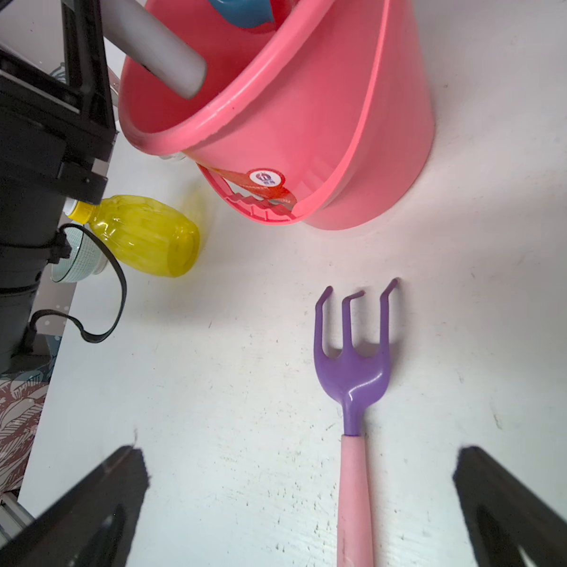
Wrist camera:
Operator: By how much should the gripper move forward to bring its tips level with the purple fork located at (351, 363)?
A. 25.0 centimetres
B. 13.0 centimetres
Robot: B.
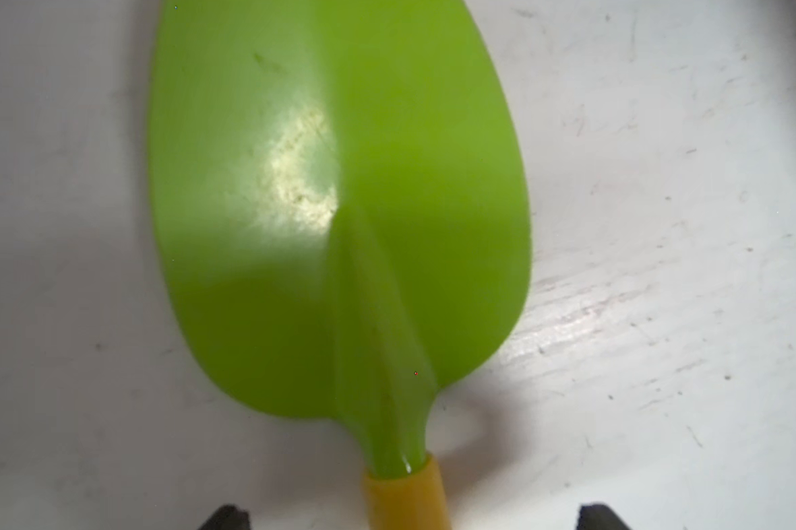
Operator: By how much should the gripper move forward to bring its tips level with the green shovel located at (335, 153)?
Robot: 2.0 centimetres
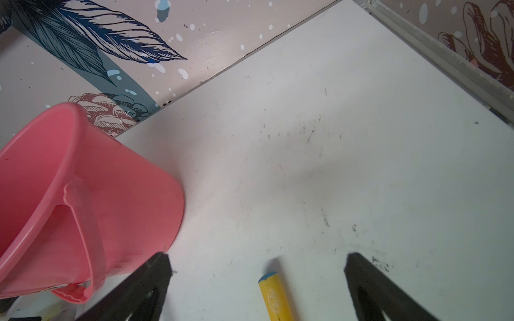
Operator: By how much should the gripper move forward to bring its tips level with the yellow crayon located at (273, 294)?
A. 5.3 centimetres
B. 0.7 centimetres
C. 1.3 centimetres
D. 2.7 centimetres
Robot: A.
